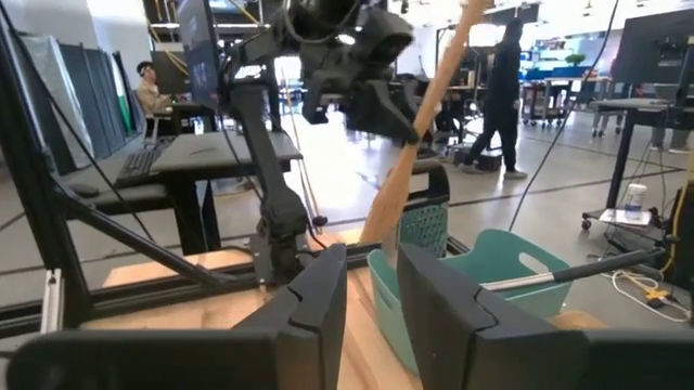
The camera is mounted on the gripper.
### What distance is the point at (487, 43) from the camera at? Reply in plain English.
The point at (487, 43) sits 189.3 in from the camera.

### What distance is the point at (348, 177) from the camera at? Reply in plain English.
The point at (348, 177) sits 165.7 in from the camera.

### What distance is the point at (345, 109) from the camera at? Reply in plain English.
The point at (345, 109) sits 15.1 in from the camera.

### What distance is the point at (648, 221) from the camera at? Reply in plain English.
The point at (648, 221) sits 94.0 in from the camera.

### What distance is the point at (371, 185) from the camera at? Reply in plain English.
The point at (371, 185) sits 152.4 in from the camera.

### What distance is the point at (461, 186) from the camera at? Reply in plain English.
The point at (461, 186) sits 147.9 in from the camera.

